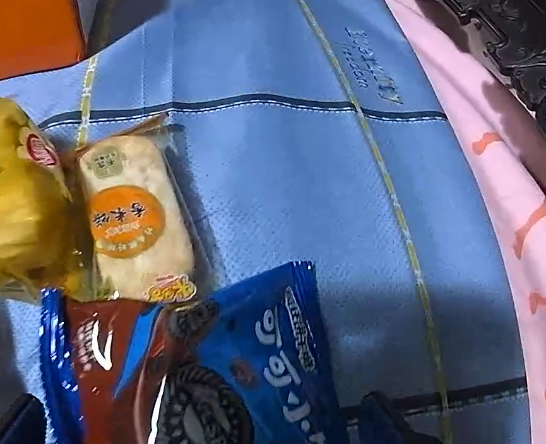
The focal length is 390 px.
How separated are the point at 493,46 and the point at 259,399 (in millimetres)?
260

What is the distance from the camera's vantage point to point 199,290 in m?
0.140

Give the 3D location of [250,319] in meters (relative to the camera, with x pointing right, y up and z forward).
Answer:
(-0.006, -0.030, 0.116)

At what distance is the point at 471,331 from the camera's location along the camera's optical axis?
0.165 metres

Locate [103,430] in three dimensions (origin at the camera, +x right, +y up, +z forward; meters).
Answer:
(-0.042, -0.052, 0.081)

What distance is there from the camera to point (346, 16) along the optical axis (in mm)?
293

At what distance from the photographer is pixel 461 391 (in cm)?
14.9

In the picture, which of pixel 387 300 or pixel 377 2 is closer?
pixel 387 300

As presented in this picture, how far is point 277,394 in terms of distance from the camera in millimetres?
108

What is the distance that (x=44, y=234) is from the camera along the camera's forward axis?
4.56 inches

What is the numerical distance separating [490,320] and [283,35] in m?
0.220

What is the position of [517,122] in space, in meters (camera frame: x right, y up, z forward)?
(0.203, 0.088, 0.267)

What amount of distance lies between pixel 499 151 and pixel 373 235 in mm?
142

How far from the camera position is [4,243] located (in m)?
0.104

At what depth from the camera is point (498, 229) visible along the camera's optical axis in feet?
0.667

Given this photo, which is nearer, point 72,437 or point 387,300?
point 72,437

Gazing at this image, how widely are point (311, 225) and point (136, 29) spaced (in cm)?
18.3

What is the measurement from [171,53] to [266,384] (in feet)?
0.670

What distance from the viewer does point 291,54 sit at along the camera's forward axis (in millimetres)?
244

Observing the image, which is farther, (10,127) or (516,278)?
(516,278)

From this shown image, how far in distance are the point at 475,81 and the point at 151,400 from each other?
1.056 ft

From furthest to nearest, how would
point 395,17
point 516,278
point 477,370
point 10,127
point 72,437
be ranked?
point 395,17 > point 516,278 > point 477,370 > point 10,127 > point 72,437

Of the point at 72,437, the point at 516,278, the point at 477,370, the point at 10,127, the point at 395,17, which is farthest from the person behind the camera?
the point at 395,17
